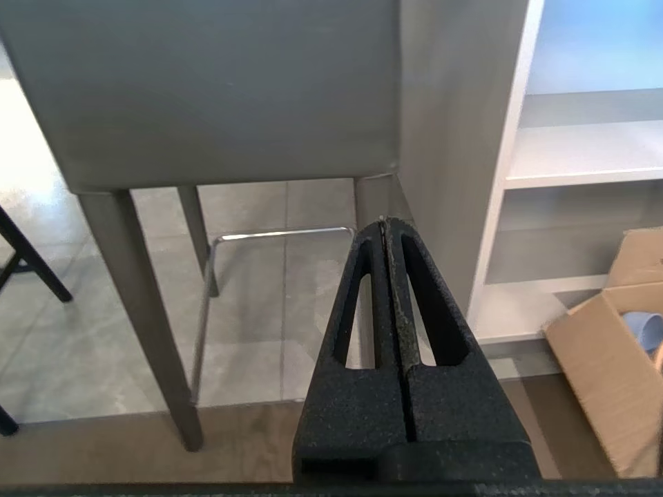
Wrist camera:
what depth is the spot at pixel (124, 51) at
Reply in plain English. Roughly 428 millimeters.
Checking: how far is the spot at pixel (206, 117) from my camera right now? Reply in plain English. Maybe 469 millimeters.
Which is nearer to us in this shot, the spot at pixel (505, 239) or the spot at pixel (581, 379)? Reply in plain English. The spot at pixel (581, 379) is nearer the lens.
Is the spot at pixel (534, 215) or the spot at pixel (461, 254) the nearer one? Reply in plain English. The spot at pixel (461, 254) is nearer the lens.
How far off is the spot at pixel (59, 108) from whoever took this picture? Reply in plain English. Roughly 459 millimeters.
